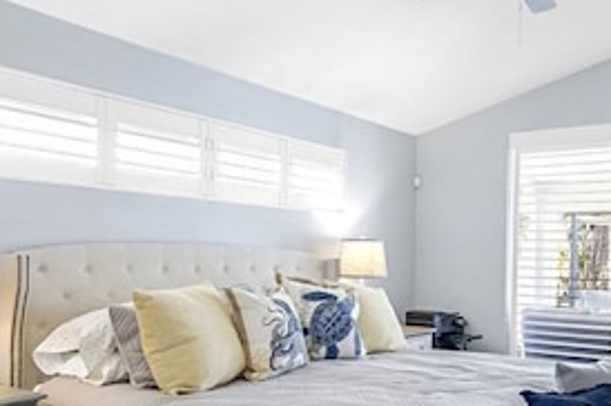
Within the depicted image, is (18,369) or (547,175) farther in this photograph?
(547,175)

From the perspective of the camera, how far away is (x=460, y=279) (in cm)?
532

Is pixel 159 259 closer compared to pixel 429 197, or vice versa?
pixel 159 259

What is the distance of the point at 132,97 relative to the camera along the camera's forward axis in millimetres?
3809

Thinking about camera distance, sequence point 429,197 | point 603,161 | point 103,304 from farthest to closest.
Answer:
point 429,197 > point 603,161 > point 103,304

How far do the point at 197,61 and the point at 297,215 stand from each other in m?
1.23

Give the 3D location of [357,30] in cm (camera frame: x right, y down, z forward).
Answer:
(36, -104, 398)

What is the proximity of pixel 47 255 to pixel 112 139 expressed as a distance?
29.2 inches

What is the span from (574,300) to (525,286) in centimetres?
43

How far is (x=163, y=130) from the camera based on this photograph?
155 inches

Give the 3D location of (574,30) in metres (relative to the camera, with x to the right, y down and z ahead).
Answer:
(1.83, -1.18, 4.12)

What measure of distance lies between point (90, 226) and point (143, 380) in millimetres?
1085

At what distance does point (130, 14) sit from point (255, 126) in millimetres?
1092

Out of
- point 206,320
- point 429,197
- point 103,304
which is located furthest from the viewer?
point 429,197

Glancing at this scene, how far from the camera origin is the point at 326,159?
192 inches

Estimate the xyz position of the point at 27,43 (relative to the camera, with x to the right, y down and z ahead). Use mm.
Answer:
(-1246, -723, 3424)

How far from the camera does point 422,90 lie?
490 cm

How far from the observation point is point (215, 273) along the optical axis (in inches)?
157

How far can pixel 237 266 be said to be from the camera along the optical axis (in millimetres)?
4116

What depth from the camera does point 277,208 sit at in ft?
14.8

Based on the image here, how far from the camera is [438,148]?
5.58 metres

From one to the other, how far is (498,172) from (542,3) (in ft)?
7.96
